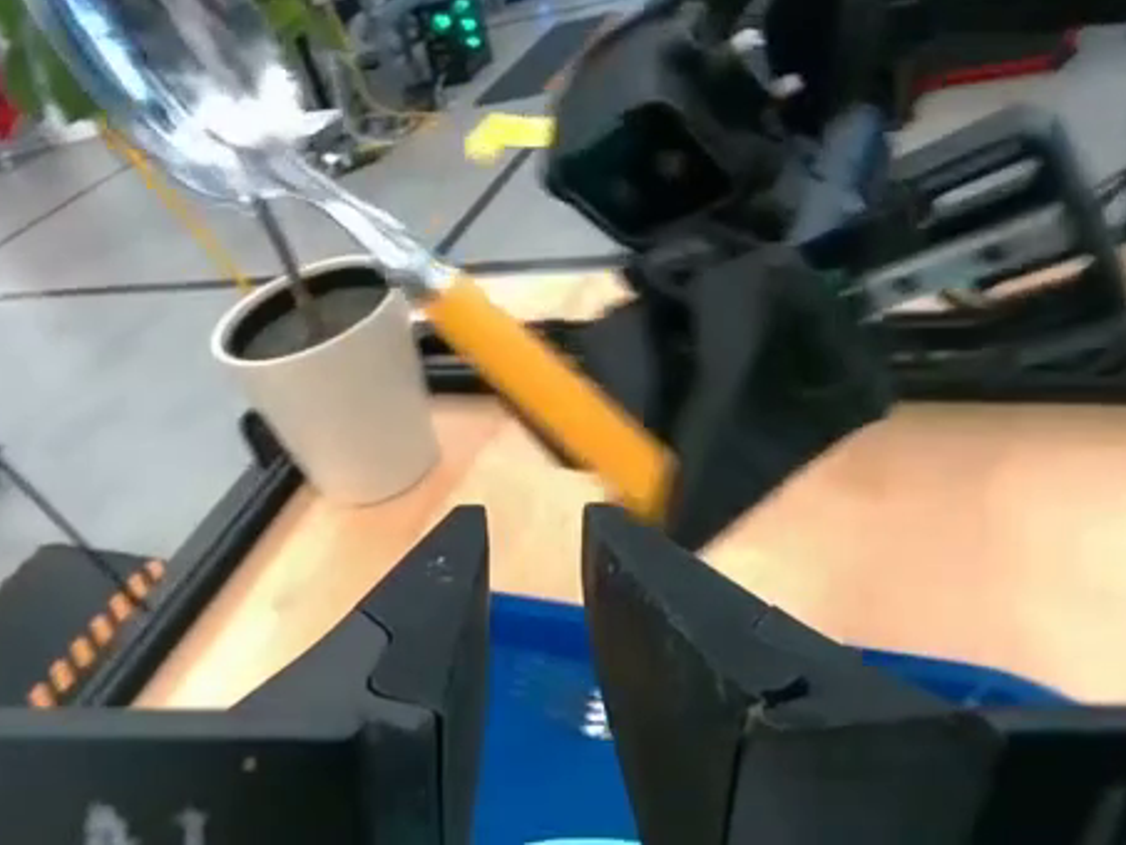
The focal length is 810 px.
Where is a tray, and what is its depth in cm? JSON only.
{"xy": [550, 791], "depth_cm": 36.0}
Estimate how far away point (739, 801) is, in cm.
6.1
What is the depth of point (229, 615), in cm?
51.4
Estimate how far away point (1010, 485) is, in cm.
42.5
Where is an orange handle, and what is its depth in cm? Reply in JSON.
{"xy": [518, 361], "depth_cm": 17.9}
